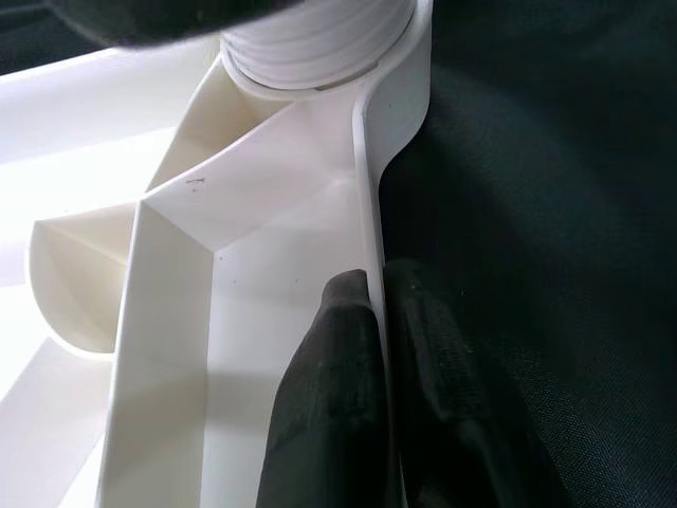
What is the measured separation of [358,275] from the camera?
8.5 centimetres

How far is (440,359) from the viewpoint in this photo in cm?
6.1

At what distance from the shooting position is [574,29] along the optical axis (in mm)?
131

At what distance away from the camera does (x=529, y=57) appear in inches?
5.14

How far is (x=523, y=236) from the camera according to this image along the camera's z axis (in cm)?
11.2

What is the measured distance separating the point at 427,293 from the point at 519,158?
68mm

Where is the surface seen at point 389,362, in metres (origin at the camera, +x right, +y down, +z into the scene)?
(0.008, 0.018, 0.071)

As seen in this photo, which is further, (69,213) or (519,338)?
(69,213)

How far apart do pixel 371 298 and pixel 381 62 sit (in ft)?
0.203

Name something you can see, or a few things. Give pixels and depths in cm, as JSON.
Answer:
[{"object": "round corner socket", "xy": [316, 48], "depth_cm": 9.6}]

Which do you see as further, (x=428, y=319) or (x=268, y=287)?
(x=268, y=287)

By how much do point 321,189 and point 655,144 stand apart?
9.4 cm

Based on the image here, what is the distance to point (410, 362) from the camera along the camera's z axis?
0.210 ft

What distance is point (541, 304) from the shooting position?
4.09 inches

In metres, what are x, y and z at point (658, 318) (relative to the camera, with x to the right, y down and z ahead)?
(0.070, 0.014, 0.096)

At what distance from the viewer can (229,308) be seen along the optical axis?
0.416 feet

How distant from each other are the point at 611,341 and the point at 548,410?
0.070ft

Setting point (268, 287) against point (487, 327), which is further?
point (268, 287)
